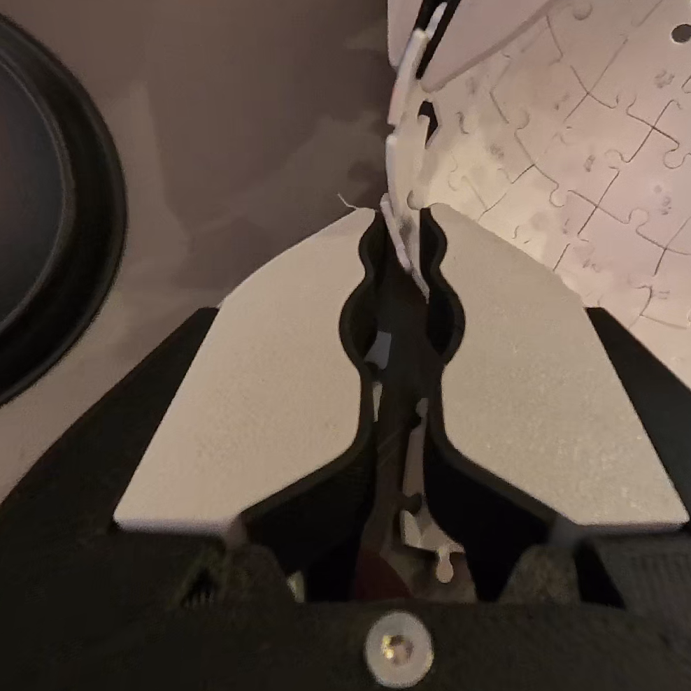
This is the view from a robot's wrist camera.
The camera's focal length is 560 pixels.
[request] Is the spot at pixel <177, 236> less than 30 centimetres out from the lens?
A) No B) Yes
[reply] B
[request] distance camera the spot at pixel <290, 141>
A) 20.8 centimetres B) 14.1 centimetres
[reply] B
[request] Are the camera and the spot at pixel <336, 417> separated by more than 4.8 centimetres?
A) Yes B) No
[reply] A
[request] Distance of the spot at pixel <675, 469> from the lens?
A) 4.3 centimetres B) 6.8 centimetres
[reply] B
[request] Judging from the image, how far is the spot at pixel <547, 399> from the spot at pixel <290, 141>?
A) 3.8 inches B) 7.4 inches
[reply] A
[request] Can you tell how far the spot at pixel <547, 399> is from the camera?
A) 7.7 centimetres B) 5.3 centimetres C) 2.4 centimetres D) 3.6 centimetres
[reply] A
